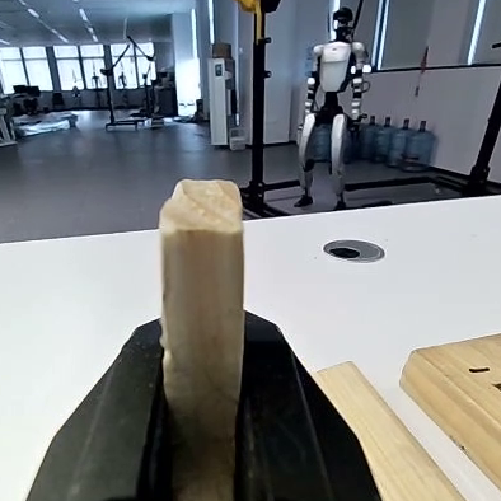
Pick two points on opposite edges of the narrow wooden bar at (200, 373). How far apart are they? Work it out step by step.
Actual size ~ 1.2 cm
Opposite edges: (163, 374), (241, 373)
Size in the image = sqrt((241 - 163)**2 + (374 - 373)**2) = 78 px
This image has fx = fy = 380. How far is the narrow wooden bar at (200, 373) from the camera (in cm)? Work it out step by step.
Depth = focal length * actual size / size in the image = 380 * 1.2 / 78 = 5.8 cm
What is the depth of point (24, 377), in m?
0.213
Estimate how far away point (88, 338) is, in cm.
24.0
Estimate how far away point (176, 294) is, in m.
0.058
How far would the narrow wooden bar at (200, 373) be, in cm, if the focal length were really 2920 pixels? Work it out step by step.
Depth = focal length * actual size / size in the image = 2920 * 1.2 / 78 = 44.9 cm
